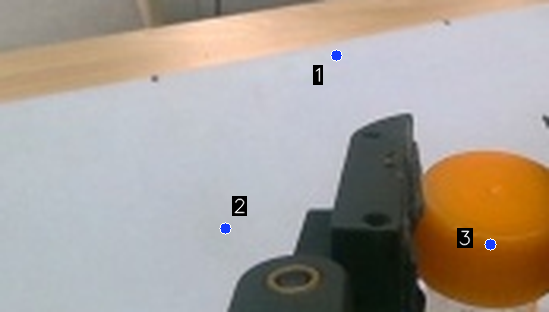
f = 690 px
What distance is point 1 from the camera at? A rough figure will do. About 17 inches.
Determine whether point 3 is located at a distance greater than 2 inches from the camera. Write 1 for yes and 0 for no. 1
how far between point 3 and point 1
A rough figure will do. About 14 inches.
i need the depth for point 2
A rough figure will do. About 13 inches.
